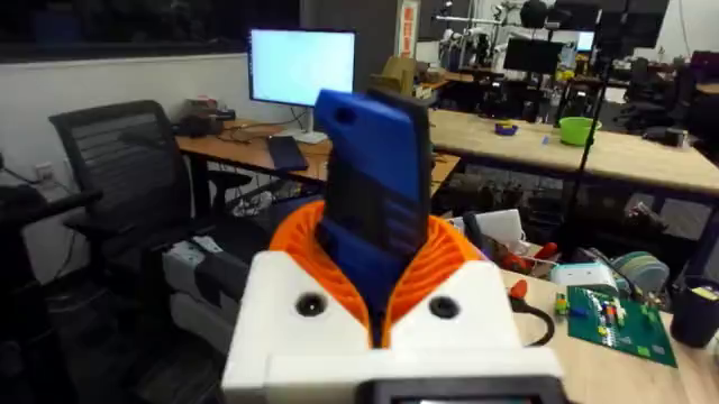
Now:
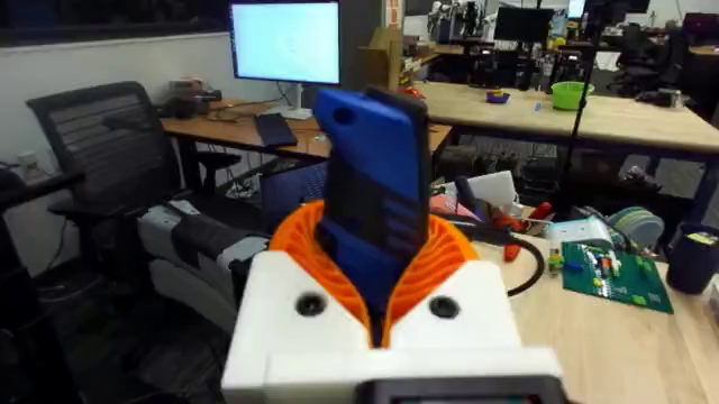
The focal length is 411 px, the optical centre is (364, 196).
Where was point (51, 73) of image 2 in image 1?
[73, 88]
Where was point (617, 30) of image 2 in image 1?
[625, 64]
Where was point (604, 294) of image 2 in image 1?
[609, 343]
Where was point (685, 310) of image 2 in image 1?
[689, 364]
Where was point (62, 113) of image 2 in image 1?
[82, 129]
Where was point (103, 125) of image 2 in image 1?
[121, 141]
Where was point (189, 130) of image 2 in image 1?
[202, 149]
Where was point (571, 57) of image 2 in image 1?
[579, 93]
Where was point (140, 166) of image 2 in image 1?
[153, 183]
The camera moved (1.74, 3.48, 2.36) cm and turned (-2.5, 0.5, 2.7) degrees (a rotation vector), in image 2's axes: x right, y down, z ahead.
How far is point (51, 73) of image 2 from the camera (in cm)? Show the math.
In image 1: (73, 88)
Lens distortion: small
With the camera's turn undone = (73, 88) rotated by (2.5, -0.5, -2.7) degrees = (59, 82)
Disparity in y = 82 - 73 = 9 px, too small to triangulate
Depth ≈ 183.0 cm
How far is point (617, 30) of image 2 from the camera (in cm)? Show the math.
In image 1: (625, 64)
Lens distortion: small
With the camera's turn undone = (625, 64) rotated by (2.5, -0.5, -2.7) degrees = (617, 32)
Disparity in y = 32 - 30 = 2 px, too small to triangulate
Depth ≈ 688.0 cm
